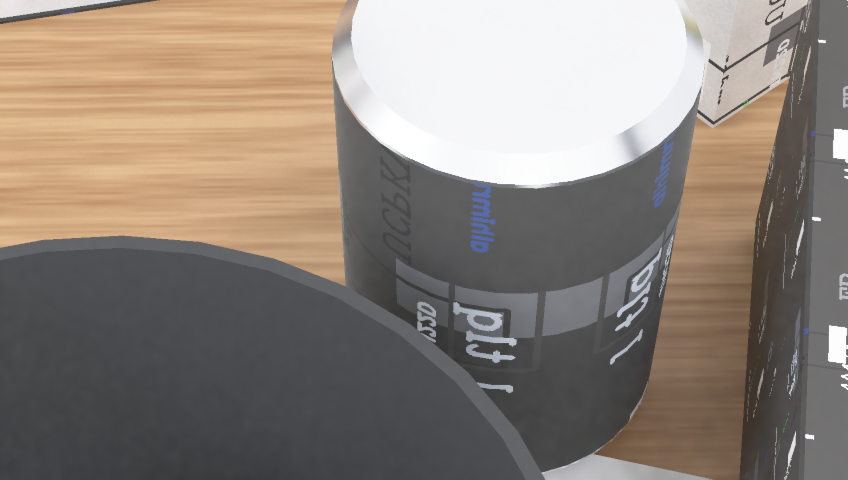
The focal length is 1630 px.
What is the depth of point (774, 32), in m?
0.45
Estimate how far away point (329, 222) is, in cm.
43.7
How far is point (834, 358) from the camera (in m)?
0.29
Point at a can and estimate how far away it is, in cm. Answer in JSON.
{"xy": [520, 192], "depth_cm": 30.2}
